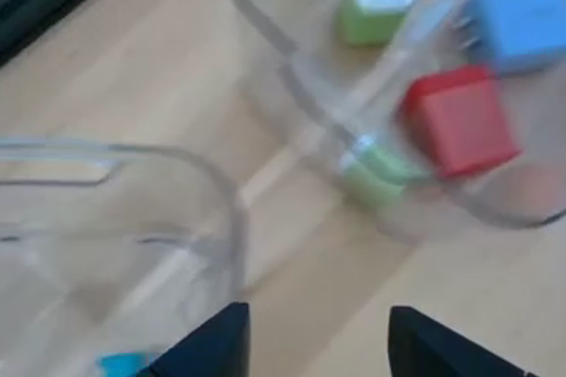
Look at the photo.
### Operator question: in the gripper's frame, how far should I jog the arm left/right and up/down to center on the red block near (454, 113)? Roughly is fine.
right by 9 centimetres; up by 2 centimetres

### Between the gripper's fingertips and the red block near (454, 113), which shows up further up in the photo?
the red block near (454, 113)

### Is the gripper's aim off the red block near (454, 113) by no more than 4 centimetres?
nope

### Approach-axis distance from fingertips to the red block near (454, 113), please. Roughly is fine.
20 centimetres

